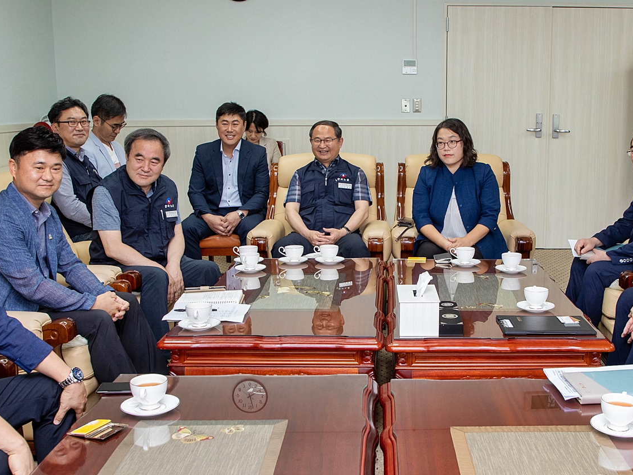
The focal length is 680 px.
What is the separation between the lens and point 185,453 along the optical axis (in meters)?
1.39

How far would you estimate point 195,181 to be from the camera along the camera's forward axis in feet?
14.2

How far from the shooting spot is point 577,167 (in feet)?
17.2

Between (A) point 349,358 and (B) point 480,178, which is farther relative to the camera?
(B) point 480,178

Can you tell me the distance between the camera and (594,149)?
5.18 meters

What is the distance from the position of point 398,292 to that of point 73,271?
3.90ft

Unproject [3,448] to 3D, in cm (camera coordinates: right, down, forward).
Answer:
(-69, 46, 157)

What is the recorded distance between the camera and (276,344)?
6.79 feet

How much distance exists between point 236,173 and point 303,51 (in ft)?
4.64

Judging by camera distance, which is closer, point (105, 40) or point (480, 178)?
point (480, 178)

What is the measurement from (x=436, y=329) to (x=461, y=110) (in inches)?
136

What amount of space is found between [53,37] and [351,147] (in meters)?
2.38

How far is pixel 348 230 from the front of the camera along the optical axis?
3.90 m

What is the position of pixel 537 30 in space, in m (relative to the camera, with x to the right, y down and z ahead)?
(1.70, -1.60, 5.06)

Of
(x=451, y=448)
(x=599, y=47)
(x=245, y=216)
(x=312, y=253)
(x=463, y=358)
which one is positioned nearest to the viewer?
(x=451, y=448)

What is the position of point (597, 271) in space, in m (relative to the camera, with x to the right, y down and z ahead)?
(1.29, 0.16, 3.00)

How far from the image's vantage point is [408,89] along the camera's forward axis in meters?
5.21

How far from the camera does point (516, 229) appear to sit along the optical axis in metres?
3.66

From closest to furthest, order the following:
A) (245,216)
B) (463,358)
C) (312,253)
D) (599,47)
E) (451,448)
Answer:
(451,448) → (463,358) → (312,253) → (245,216) → (599,47)

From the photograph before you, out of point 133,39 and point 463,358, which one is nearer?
point 463,358

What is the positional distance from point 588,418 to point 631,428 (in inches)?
4.4

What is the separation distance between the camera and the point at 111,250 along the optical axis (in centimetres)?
304

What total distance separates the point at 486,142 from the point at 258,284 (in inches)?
124
